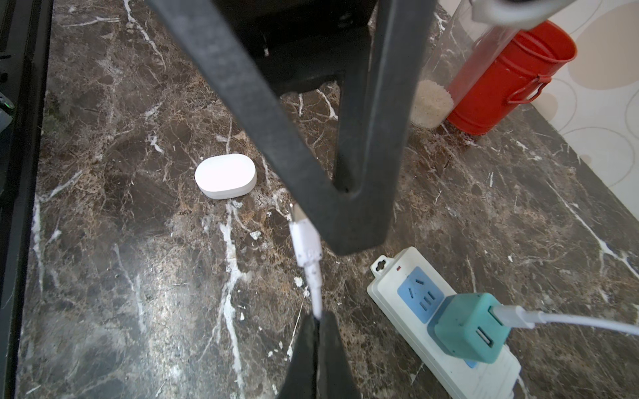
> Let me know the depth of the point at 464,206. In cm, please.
28.7 centimetres
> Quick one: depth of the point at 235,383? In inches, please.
7.2 inches
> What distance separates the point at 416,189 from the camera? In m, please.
0.287 metres
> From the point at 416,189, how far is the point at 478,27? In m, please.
0.166 metres
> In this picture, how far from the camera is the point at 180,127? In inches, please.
10.8 inches
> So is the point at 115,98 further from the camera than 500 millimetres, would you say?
nope
